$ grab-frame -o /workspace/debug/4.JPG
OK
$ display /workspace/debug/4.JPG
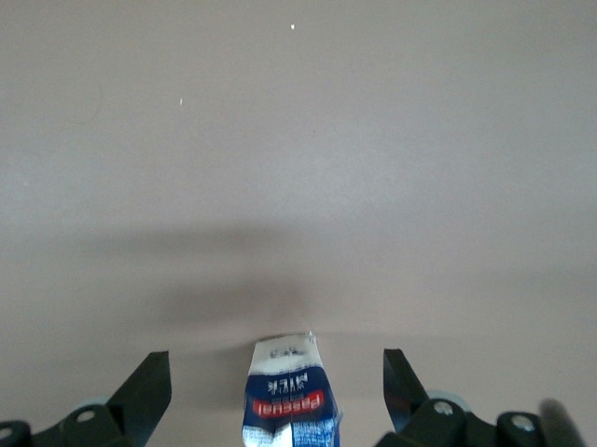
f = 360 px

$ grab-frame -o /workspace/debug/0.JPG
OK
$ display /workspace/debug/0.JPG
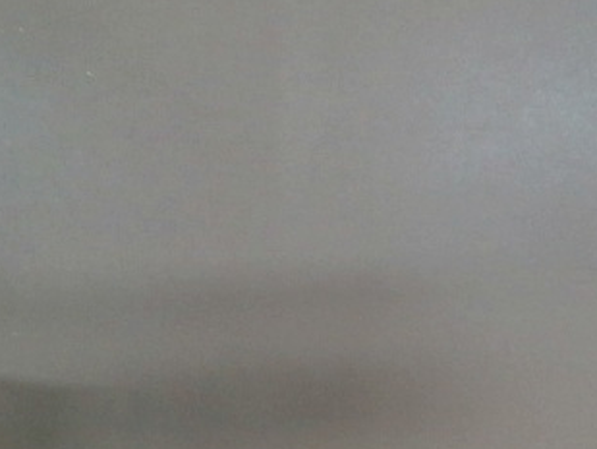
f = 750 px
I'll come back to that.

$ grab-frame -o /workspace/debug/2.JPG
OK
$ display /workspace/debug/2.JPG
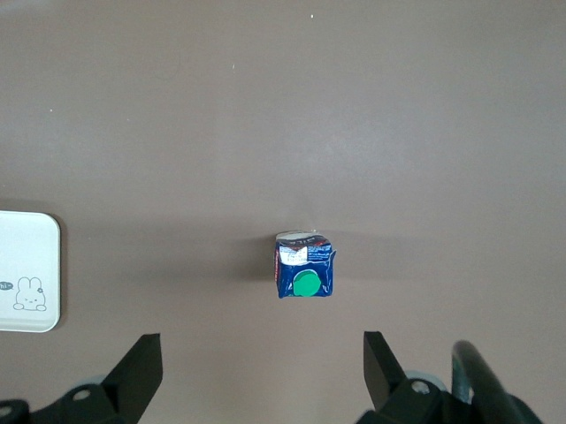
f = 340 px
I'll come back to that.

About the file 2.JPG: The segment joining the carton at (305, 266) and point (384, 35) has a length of 42.4 centimeters.
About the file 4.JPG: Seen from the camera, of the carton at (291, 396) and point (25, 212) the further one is point (25, 212).
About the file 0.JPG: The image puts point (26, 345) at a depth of 66.4 centimeters.
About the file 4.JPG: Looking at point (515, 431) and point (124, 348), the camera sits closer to point (515, 431).
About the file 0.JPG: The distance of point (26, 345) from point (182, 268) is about 15.0 centimeters.
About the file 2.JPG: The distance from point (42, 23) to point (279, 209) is 51.3 centimeters.
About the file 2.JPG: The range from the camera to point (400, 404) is 9.7 centimeters.
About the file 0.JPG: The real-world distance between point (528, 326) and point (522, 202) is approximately 10.0 centimeters.
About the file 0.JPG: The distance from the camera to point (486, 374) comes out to 59.0 centimeters.
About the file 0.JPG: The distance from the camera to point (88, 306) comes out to 65.2 centimeters.
